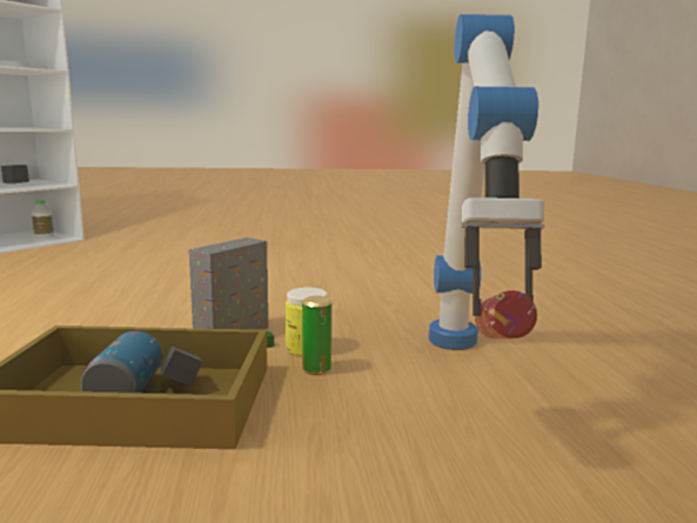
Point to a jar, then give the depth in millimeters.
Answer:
(124, 364), 858 millimeters

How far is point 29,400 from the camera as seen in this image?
0.768m

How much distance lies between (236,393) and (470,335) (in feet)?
1.727

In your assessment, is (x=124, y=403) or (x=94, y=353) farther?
(x=94, y=353)

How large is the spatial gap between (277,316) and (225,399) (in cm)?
54.5

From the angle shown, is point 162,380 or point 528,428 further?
point 162,380

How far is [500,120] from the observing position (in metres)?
0.774

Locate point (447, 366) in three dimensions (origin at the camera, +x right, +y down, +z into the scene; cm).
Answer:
(18.4, 19.5, 105.2)

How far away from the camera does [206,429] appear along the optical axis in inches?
30.40

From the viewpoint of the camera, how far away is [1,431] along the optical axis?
78.1 centimetres

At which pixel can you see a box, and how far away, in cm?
(229,285), 111.5 cm

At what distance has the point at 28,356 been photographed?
3.028 ft

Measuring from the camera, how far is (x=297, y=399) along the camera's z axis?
0.921m

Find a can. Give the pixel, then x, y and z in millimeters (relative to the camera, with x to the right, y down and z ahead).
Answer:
(316, 334), at (-55, 127, 985)

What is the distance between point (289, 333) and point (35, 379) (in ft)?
1.418

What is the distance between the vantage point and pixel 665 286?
1.600 metres

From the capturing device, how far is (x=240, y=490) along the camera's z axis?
693 mm

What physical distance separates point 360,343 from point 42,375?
57.4 centimetres

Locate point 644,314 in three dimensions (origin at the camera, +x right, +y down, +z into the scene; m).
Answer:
(0.718, 0.128, 1.356)

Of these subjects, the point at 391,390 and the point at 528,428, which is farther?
the point at 391,390
